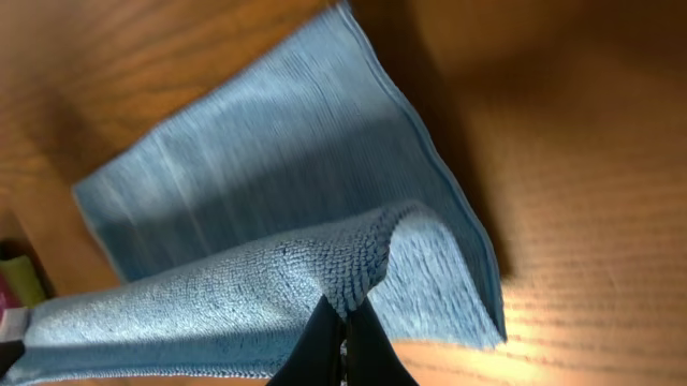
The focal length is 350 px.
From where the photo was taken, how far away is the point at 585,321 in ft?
0.455

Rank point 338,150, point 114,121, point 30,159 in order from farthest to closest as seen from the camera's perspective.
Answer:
point 30,159 > point 114,121 > point 338,150

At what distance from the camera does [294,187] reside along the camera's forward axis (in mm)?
190

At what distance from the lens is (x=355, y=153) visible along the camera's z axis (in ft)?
0.550

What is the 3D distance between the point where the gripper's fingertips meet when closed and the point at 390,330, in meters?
0.097

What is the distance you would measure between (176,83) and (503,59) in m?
0.183

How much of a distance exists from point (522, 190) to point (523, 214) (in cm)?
1.0

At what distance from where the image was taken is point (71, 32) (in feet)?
0.824

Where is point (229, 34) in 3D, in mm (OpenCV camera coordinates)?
(-59, -84, 185)

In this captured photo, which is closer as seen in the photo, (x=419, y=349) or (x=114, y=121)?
(x=419, y=349)

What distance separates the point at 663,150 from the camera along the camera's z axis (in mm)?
114

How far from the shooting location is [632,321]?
131 millimetres

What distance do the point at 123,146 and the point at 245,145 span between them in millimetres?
121

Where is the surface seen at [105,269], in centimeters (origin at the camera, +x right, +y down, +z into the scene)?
(-21.9, 7.3, 32.2)

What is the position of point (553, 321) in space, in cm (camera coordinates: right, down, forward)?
(8.9, 5.4, 14.5)

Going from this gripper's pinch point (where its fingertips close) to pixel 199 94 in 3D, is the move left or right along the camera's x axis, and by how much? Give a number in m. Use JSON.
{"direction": "left", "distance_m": 0.084}

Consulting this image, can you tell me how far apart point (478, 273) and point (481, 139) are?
0.057m

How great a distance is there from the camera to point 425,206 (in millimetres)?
154

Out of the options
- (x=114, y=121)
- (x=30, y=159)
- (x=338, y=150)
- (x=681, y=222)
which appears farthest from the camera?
(x=30, y=159)

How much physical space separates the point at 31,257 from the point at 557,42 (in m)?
0.531

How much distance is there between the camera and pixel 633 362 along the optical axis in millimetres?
135

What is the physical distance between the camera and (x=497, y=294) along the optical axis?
151 mm

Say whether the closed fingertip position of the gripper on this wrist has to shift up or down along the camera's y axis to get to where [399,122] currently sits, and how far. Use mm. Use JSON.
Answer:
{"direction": "up", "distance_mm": 65}

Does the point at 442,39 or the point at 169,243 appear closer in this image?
the point at 442,39

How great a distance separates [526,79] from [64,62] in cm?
31.8

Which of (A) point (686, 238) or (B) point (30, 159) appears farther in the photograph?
(B) point (30, 159)

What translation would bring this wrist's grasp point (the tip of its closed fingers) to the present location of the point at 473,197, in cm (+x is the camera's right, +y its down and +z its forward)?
(5.7, -3.2, 5.2)
